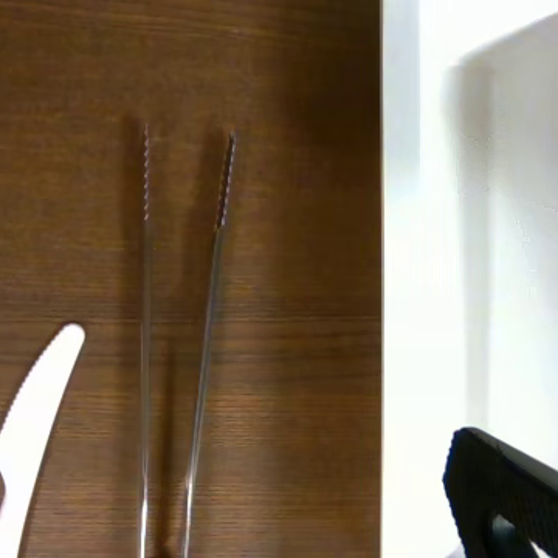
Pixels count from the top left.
Suppose a hand presses on the camera-view left side of the white knife seen at 27,428 and shoves it sideways; will the white knife seen at 27,428 go away from the gripper or toward the gripper?
Answer: toward the gripper
Which half of the photo could be discarded by mistake without losing the white knife seen at 27,428, left or right?
Answer: right
